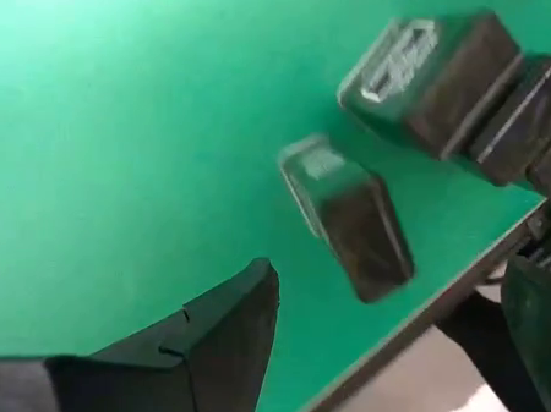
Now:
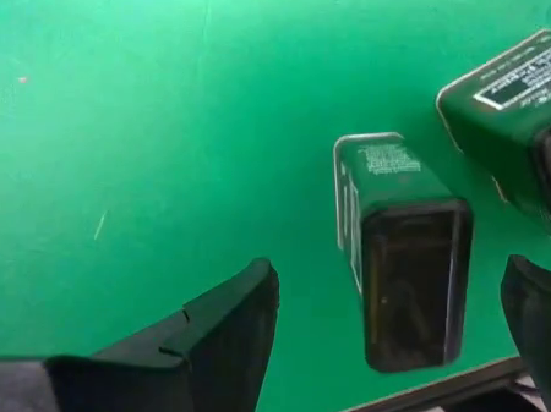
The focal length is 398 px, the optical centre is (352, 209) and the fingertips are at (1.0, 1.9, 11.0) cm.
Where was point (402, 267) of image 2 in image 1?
[353, 232]
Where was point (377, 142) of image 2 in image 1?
[309, 150]
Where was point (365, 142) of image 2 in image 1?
[300, 153]
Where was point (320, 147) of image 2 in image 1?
[267, 163]
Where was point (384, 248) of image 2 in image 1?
[339, 226]
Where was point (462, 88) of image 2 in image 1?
[353, 87]
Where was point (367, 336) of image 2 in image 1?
[354, 284]
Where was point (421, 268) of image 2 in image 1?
[366, 227]
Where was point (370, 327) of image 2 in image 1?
[353, 277]
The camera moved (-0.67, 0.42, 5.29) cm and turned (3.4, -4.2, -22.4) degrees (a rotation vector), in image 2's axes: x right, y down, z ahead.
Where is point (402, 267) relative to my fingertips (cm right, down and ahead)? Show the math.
Same point in image 1: (353, 232)
Lens distortion: small
Corrected for the turn = (353, 232) rotated by (-3.4, 4.2, 22.4) degrees = (368, 260)
Disparity in x = 368 − 402 = -34 px
Pixels from centre = 368 − 352 = 16 px
Depth = (focal length × move right − pixels from centre × move ahead) / disparity = (398 × (-0.67) − 16 × 5.29) / (-34) = (-266.66 − 84.64) / (-34) = -351.3 / (-34) = 10.3 cm
Right of the camera = (x − centre x) × depth / focal length = (402 − 352) × 10.3 / 398 = 1.3 cm
Down from the camera = (y − centre y) × depth / focal length = (267 − 209) × 10.3 / 398 = 1.5 cm
From the fingertips = (right, down, depth) − fingertips = (1.3, 1.5, 10.3) − (1.0, 1.9, 11.0) = (0.3, -0.4, -0.7) cm
Between the fingers? yes
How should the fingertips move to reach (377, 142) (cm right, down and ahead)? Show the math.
Same point in image 1: (309, 150)
Lens distortion: small
Corrected for the turn = (309, 150) rotated by (-3.4, 4.2, 22.4) degrees = (359, 167)
Disparity in y = 167 − 142 = 25 px
Pixels from centre = 167 − 209 = -42 px
Depth = (focal length × move down − pixels from centre × move ahead) / disparity = (398 × 0.42 − (-42) × 5.29) / 25 = (167.16 − (-222.18)) / 25 = 389.34 / 25 = 15.6 cm
Right of the camera = (x − centre x) × depth / focal length = (377 − 352) × 15.6 / 398 = 1.0 cm
Down from the camera = (y − centre y) × depth / focal length = (142 − 209) × 15.6 / 398 = -2.6 cm
From the fingertips = (right, down, depth) − fingertips = (1.0, -2.6, 15.6) − (1.0, 1.9, 11.0) = (0.0, -4.5, 4.6) cm
Between the fingers? no
